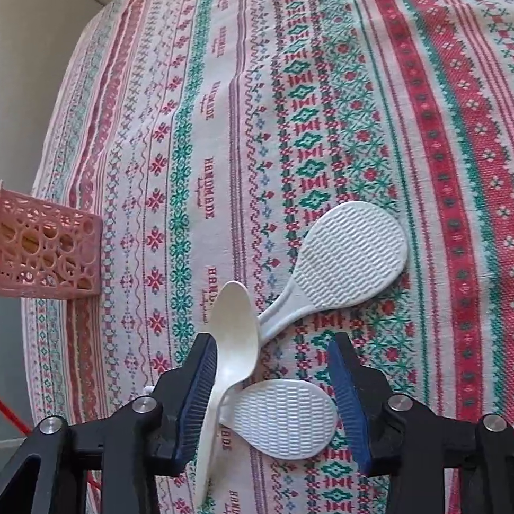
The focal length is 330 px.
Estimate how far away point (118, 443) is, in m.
0.060
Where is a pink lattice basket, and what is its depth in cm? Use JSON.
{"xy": [44, 249], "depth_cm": 19.6}
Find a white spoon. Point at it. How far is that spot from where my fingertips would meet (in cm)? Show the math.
Where the fingertips would meet: at (277, 348), depth: about 12.9 cm
White spoon: at (353, 251), depth: about 14.8 cm
Forward = object depth - fingertip depth = 14.8 - 12.9 = 1.9 cm
Right of the fingertips: about 3.5 cm
Down from the fingertips: about -4.0 cm
Distance = sqrt(forward^2 + right^2 + down^2) = sqrt(1.9^2 + 3.5^2 + (-4.0)^2) = 5.6 cm
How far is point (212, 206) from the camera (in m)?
0.199
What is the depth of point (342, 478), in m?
0.142
